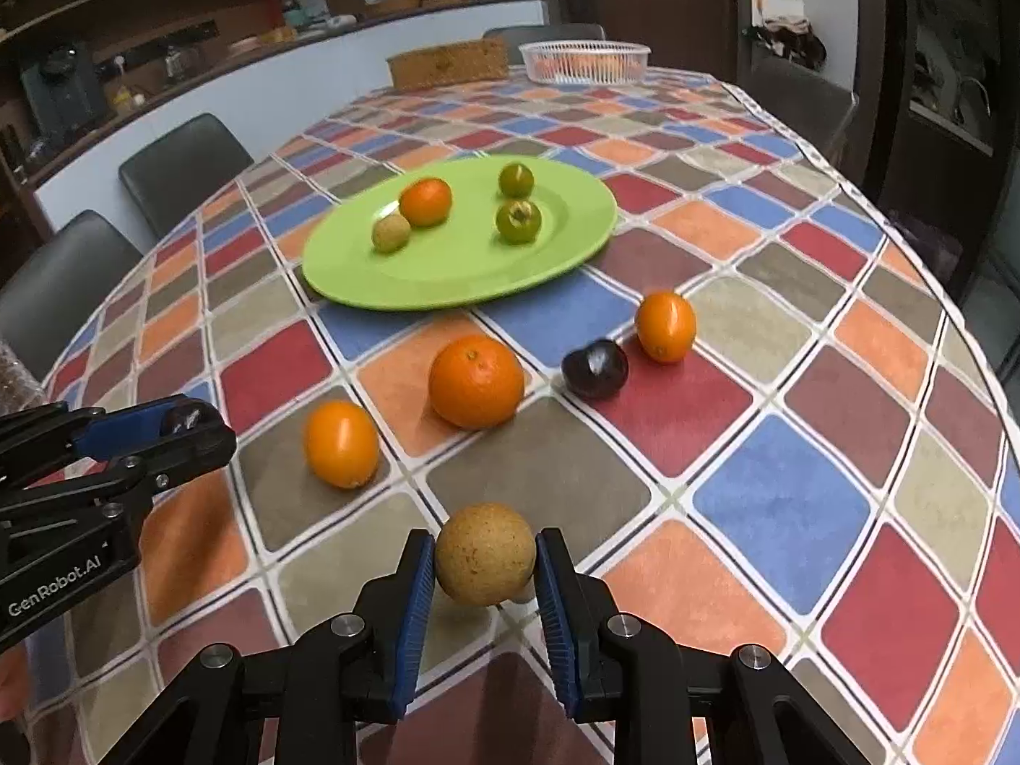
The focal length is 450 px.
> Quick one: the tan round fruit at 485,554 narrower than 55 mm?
yes
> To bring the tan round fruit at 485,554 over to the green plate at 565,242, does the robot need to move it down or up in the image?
up
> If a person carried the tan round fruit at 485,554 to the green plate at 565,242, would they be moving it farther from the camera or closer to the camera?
farther
